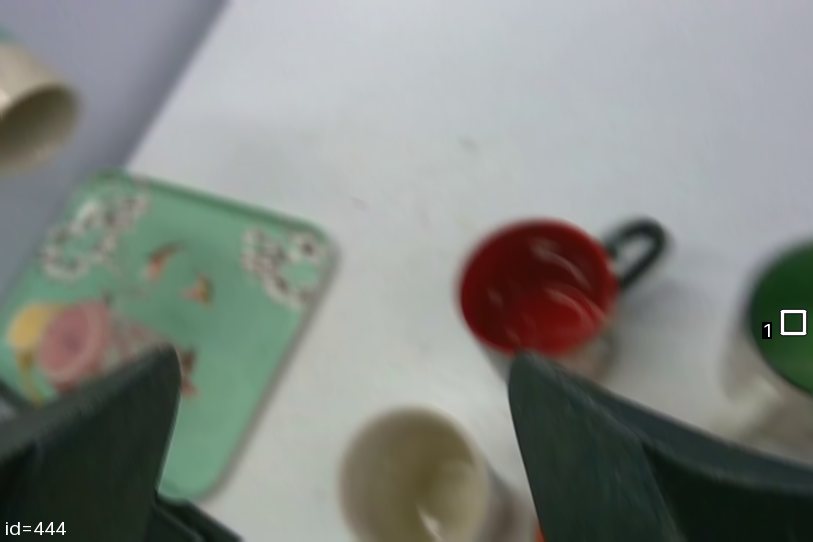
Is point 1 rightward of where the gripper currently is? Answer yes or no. yes
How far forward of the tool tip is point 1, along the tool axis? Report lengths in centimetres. 15.9 cm
